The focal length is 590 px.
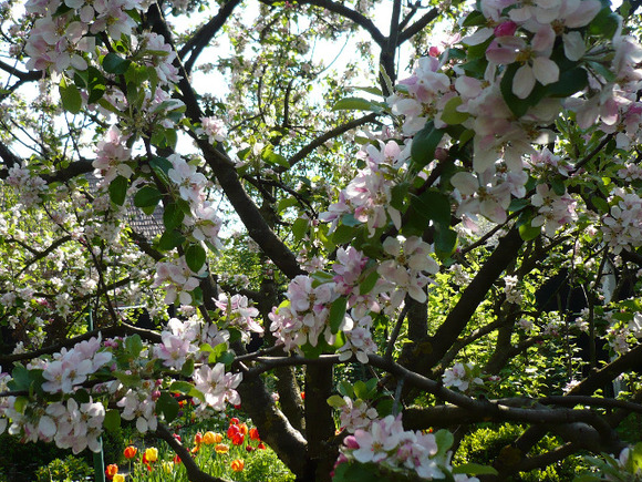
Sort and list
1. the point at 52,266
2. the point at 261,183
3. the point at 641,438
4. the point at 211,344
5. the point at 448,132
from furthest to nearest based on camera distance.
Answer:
the point at 52,266 → the point at 641,438 → the point at 261,183 → the point at 211,344 → the point at 448,132

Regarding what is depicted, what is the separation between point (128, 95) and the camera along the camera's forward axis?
4.60 ft

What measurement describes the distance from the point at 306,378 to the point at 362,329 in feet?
4.32

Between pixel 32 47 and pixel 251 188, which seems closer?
pixel 32 47

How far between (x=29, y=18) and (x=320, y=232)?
3.51 m

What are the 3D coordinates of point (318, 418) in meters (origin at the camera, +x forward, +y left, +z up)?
(2.76, 0.01, -0.83)

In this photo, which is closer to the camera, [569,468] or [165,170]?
[165,170]

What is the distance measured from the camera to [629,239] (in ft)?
7.45

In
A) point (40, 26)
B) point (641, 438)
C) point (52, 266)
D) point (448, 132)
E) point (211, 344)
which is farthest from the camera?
point (52, 266)

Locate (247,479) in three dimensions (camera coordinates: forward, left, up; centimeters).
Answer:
(507, 63, -205)

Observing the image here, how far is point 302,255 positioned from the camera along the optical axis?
9.30ft

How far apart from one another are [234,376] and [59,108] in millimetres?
3208

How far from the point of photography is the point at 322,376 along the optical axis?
267cm

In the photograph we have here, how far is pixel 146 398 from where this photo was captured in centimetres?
137

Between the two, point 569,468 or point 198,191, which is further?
point 569,468

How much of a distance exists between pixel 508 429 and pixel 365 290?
14.9ft

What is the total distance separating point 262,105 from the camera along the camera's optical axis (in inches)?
251

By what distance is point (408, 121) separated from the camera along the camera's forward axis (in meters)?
0.99

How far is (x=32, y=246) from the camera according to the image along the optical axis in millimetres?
5247

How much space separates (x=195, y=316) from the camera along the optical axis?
7.17 feet

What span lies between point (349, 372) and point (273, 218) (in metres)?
5.97

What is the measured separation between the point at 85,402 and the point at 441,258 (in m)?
0.86

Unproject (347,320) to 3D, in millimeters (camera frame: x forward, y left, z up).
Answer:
(1379, -60, -186)
